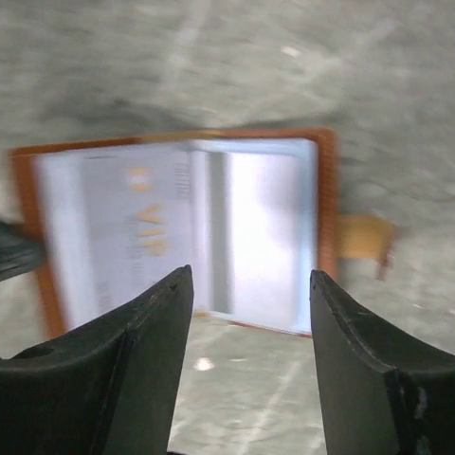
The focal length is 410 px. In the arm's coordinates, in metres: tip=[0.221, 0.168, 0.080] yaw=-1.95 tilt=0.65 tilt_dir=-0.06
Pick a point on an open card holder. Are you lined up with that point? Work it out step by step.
Open card holder: at (273, 218)
Where the gripper would land, going straight down: (284, 230)
Gap right in the image ≈ -0.006 m
Gap up in the image ≈ 0.006 m
Image right, in the arm's axes = (cos(yaw), sin(yaw)) = (cos(-1.95), sin(-1.95)) = (-0.370, -0.929)
Image up, in the arm's axes = (-sin(yaw), cos(yaw)) = (0.929, -0.370)
Move = gap right · image right + gap up · image up = -0.006 · (-0.370, -0.929) + 0.006 · (0.929, -0.370) = (0.008, 0.003) m
Goal = tip + move = (0.221, 0.168) + (0.008, 0.003) = (0.229, 0.171) m
Length of the move = √(0.008² + 0.003²) = 0.009 m
Lined up (within 0.02 m)? 0.009 < 0.02, so yes
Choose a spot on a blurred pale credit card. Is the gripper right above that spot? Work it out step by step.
Blurred pale credit card: at (121, 227)
Where the gripper would land, going straight down: (284, 230)
Gap right in the image ≈ -0.073 m
Gap up in the image ≈ 0.005 m
Image right, in the arm's axes = (cos(yaw), sin(yaw)) = (cos(-1.95), sin(-1.95)) = (-0.370, -0.929)
Image up, in the arm's axes = (-sin(yaw), cos(yaw)) = (0.929, -0.370)
Move = gap right · image right + gap up · image up = -0.073 · (-0.370, -0.929) + 0.005 · (0.929, -0.370) = (0.032, 0.066) m
Goal = tip + move = (0.221, 0.168) + (0.032, 0.066) = (0.253, 0.234) m
Length of the move = √(0.032² + 0.066²) = 0.073 m
Lined up (within 0.02 m)? 0.073 ≥ 0.02, so no
